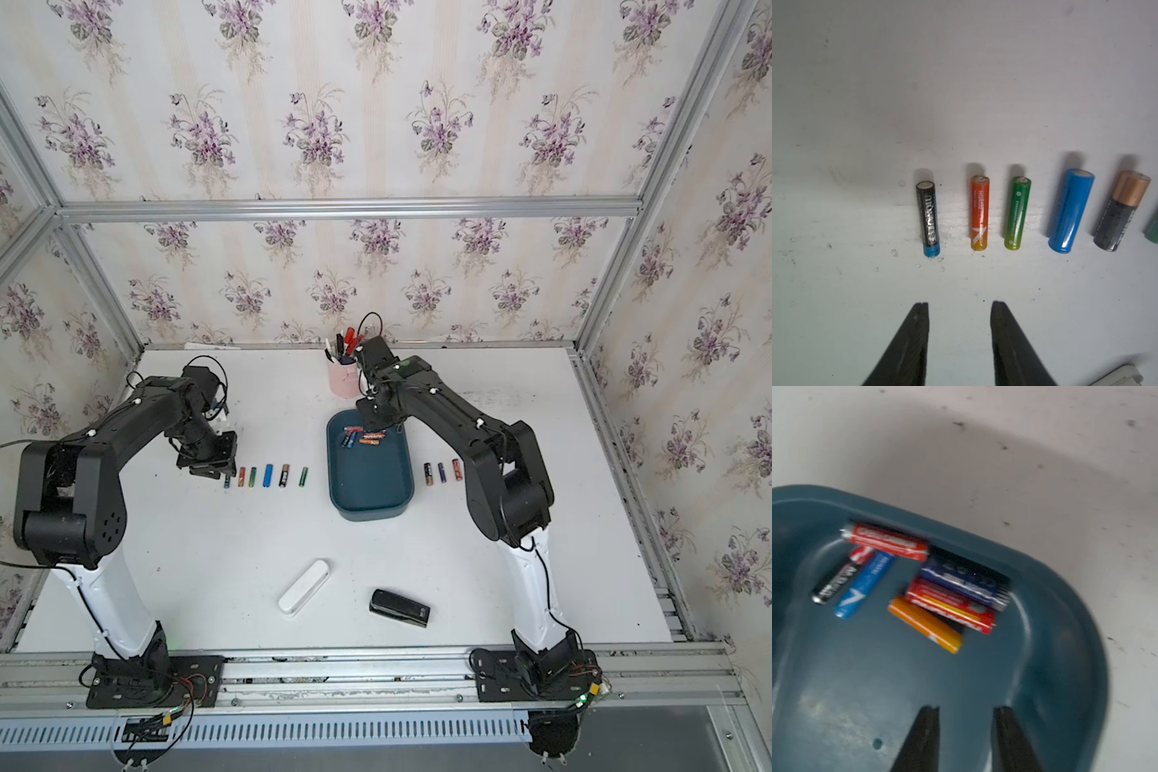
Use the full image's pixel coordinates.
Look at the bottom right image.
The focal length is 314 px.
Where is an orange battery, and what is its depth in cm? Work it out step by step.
Position in the image: (925, 628)
Edges: (892, 601), (960, 646)
Span in the image = √((960 - 892)² + (646 - 601)²) = 82 px
True span ≈ 4.3 cm
Distance from the camera = focal length · true span / span in the image = 314 · 4.3 / 82 = 16.5 cm
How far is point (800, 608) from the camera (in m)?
0.171
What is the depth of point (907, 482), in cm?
17.1
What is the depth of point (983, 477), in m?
0.172
